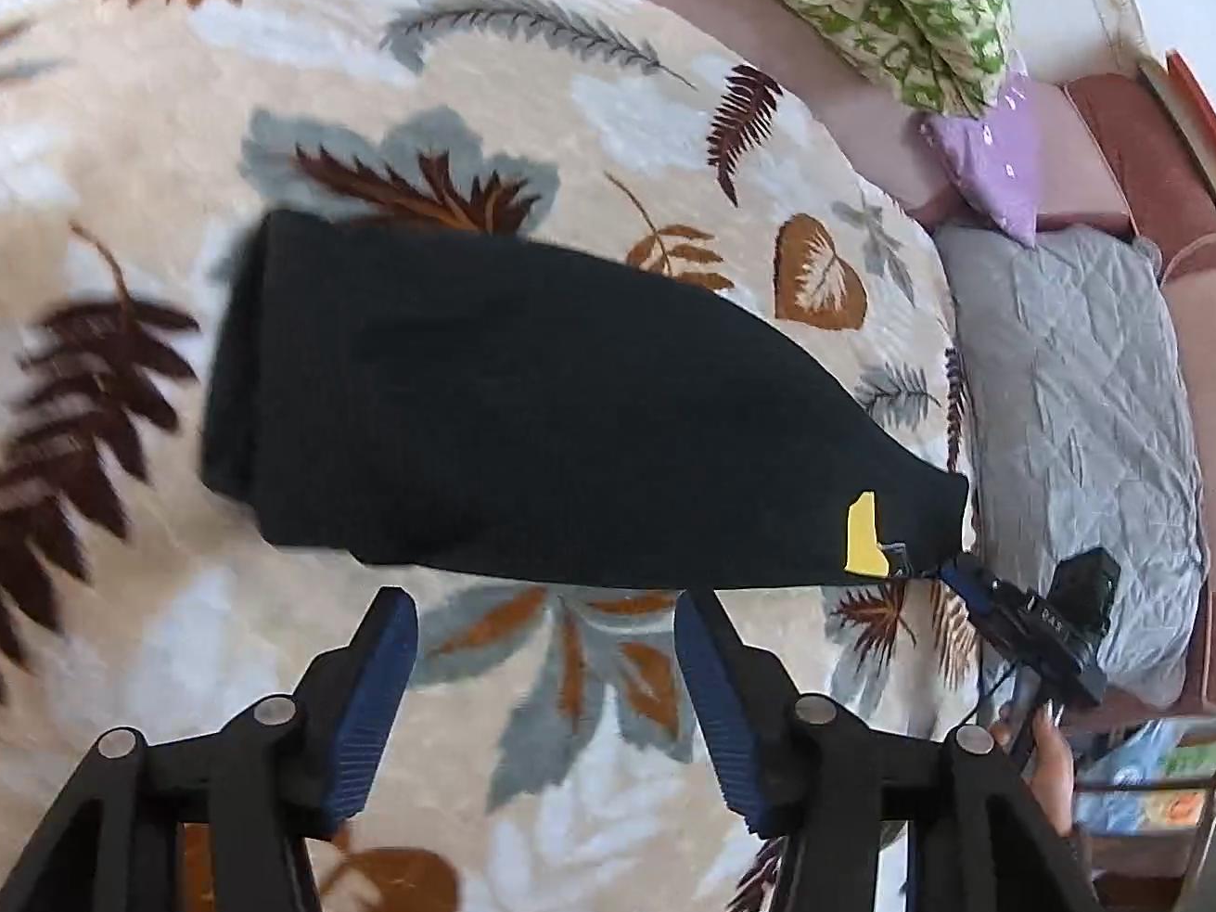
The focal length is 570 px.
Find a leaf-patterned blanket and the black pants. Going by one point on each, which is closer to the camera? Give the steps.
Leaf-patterned blanket: pixel (109, 122), depth ≈ 14.7 cm
Black pants: pixel (518, 409), depth ≈ 19.5 cm
Comparison: 14.7 < 19.5
Answer: leaf-patterned blanket
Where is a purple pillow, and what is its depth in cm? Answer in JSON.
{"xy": [991, 149], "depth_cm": 44.6}
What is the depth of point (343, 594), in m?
0.175
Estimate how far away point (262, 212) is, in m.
0.182
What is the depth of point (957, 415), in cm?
52.5
